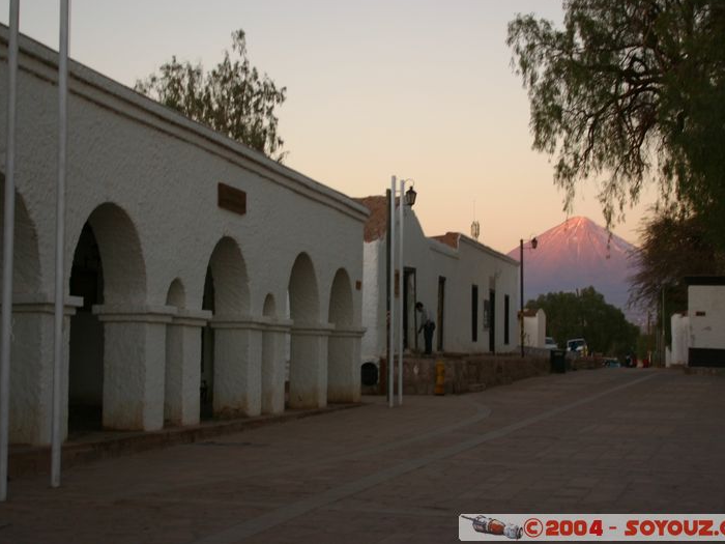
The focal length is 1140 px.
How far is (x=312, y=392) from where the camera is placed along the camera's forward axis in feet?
68.4

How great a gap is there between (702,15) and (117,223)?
638 inches

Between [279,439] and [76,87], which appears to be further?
[279,439]

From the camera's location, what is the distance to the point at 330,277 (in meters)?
21.6

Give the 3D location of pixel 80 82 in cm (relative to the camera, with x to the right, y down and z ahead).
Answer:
(-305, -205, 1231)

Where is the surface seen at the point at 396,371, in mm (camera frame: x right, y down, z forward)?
(806, 2382, 27269)

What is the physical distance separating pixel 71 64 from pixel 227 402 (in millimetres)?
6888

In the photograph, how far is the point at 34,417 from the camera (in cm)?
1189

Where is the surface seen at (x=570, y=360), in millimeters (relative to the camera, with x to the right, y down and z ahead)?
(8814, 3737, 48324)

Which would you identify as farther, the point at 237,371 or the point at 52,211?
the point at 237,371

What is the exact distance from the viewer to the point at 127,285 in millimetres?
14169

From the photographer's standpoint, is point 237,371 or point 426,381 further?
point 426,381

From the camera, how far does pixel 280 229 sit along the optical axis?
18.8 metres

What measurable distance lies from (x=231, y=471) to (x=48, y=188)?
350 cm

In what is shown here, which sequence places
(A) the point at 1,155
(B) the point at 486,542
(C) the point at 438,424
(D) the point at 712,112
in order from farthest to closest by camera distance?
(D) the point at 712,112 → (C) the point at 438,424 → (A) the point at 1,155 → (B) the point at 486,542

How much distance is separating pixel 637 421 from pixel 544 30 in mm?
12904

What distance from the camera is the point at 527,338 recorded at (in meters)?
63.9

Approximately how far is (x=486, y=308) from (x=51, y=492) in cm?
3149

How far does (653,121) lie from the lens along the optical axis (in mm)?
28488

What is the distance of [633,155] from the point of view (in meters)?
28.9

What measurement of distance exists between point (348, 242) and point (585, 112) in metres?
9.06

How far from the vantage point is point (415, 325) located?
105 ft

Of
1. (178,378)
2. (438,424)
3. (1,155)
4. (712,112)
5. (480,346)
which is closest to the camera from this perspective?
(1,155)
